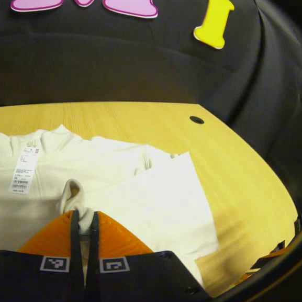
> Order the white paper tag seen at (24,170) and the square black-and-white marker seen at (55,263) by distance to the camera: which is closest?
That would be the square black-and-white marker.
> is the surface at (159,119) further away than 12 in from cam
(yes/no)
yes
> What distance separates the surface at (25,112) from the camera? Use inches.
It's roughly 13.8 in from the lens.
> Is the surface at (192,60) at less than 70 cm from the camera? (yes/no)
yes
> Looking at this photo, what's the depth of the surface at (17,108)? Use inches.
14.1 in, roughly.
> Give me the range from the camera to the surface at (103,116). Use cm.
Approximately 42.1 cm.
